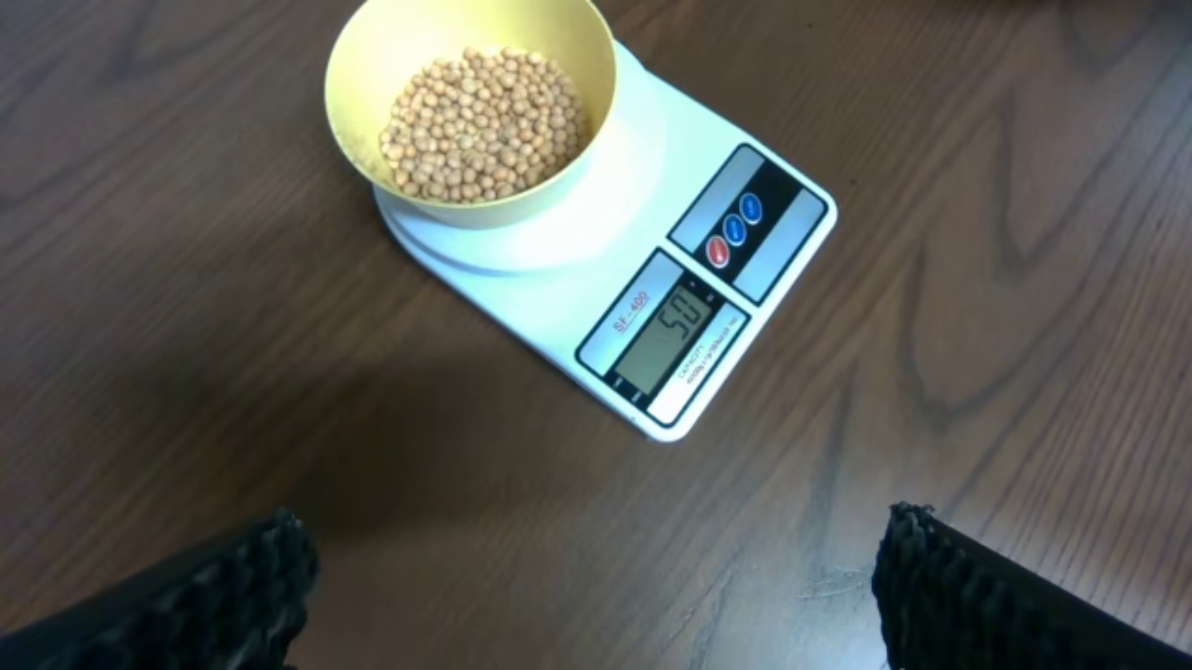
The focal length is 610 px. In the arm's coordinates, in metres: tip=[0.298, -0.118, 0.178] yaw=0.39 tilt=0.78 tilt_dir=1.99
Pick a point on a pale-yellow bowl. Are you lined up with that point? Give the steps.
Pale-yellow bowl: pixel (403, 34)
Where the gripper would land if lowered straight down: (606, 542)
Offset right in the image ≈ -0.093 m
Offset up in the image ≈ 0.216 m
Image right, in the arm's axes = (cos(yaw), sin(yaw)) = (cos(0.39), sin(0.39)) = (0.925, 0.380)
Image up, in the arm's axes = (-sin(yaw), cos(yaw)) = (-0.380, 0.925)
Move = offset right × image right + offset up × image up = -0.093 × (0.925, 0.380) + 0.216 × (-0.380, 0.925) = (-0.168, 0.164) m
Target = tip + move = (0.298, -0.118) + (-0.168, 0.164) = (0.130, 0.046) m
Distance to move = √((-0.168)² + 0.164²) = 0.235 m
Lined up (within 0.02 m)? 0.235 ≥ 0.02, so no
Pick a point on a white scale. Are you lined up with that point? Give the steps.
White scale: pixel (636, 281)
Where the gripper would land if lowered straight down: (606, 542)
Offset right in the image ≈ 0.013 m
Offset up in the image ≈ 0.115 m
Image right, in the arm's axes = (cos(yaw), sin(yaw)) = (cos(0.39), sin(0.39)) = (0.925, 0.380)
Image up, in the arm's axes = (-sin(yaw), cos(yaw)) = (-0.380, 0.925)
Move = offset right × image right + offset up × image up = 0.013 × (0.925, 0.380) + 0.115 × (-0.380, 0.925) = (-0.032, 0.111) m
Target = tip + move = (0.298, -0.118) + (-0.032, 0.111) = (0.266, -0.007) m
Distance to move = √((-0.032)² + 0.111²) = 0.116 m
Lined up (within 0.02 m)? 0.116 ≥ 0.02, so no
